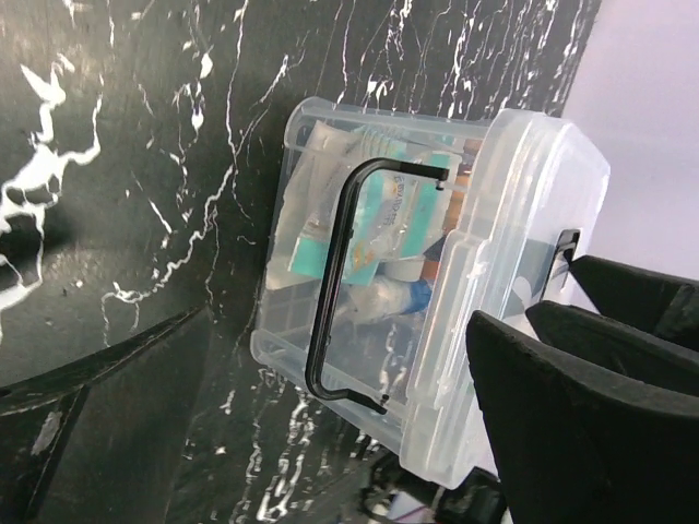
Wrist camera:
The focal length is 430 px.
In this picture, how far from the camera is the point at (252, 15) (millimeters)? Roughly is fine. 187 mm.
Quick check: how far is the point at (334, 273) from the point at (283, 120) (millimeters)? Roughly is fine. 96 mm.
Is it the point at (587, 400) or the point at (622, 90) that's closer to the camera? The point at (587, 400).
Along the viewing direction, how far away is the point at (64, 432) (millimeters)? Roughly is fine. 72 mm.
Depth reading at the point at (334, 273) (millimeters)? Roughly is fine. 172 mm.
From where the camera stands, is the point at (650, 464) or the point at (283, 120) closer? The point at (650, 464).
